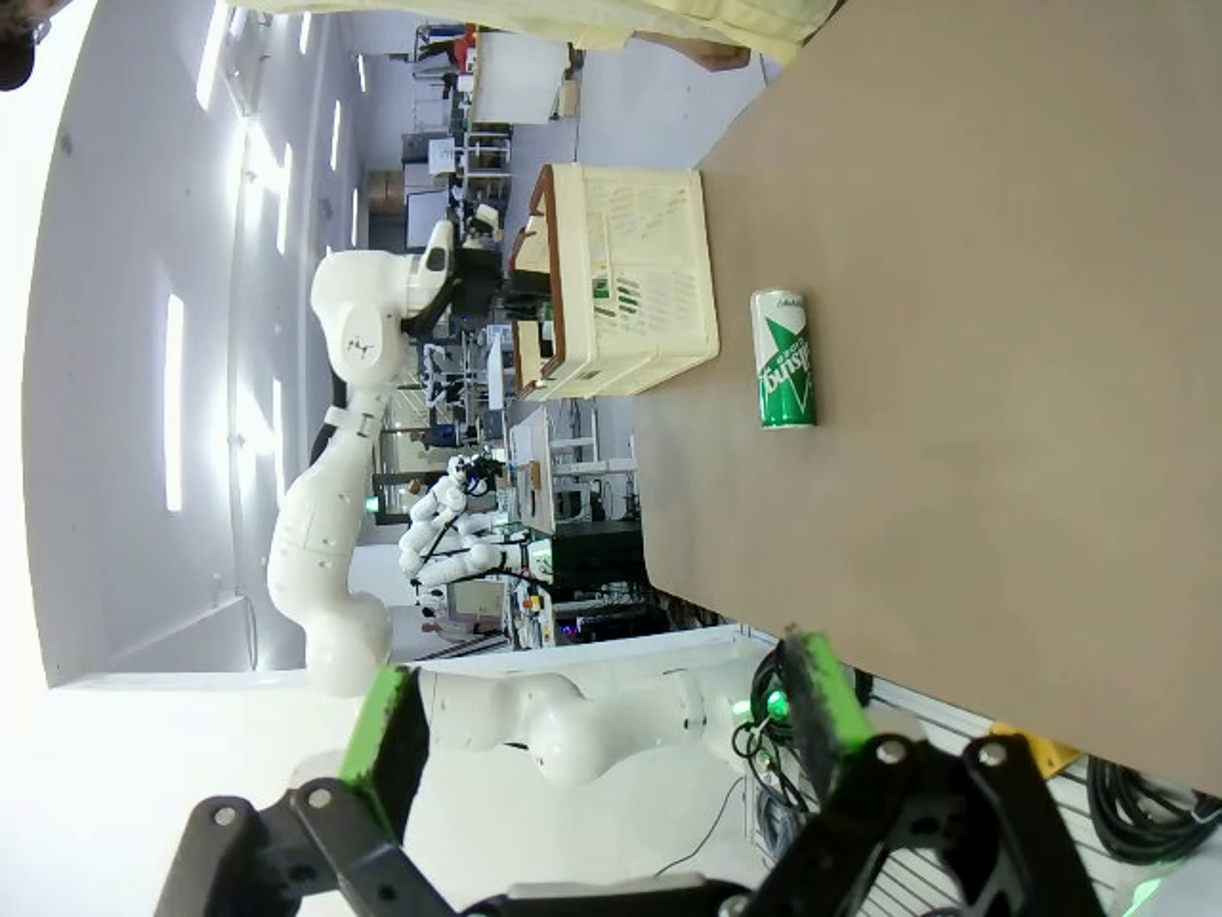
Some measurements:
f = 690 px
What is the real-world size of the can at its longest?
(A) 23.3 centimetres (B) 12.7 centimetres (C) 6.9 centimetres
B
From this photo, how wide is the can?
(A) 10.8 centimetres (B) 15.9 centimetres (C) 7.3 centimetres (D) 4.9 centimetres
D
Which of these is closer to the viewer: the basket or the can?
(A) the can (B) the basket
A
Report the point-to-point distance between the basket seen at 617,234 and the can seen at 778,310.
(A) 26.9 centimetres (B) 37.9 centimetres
A
